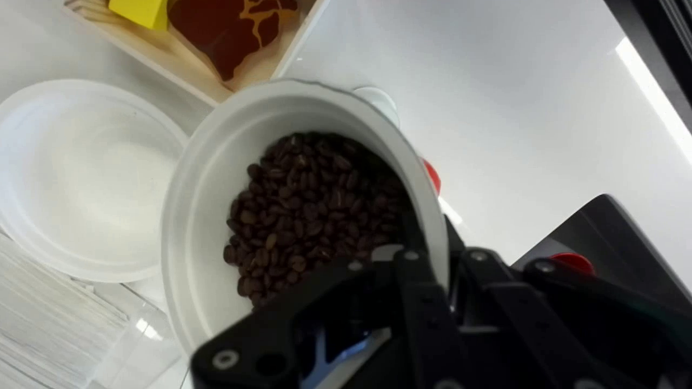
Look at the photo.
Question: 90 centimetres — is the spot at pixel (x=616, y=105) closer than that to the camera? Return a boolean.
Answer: True

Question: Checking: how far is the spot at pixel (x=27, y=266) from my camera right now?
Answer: 33.8 centimetres

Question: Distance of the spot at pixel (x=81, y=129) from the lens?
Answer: 30.9 centimetres

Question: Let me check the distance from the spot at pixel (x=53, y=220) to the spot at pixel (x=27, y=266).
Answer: 6.2 centimetres

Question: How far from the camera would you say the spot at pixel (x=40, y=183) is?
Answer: 30.8 centimetres

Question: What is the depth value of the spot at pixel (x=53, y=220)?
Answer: 31.3 centimetres

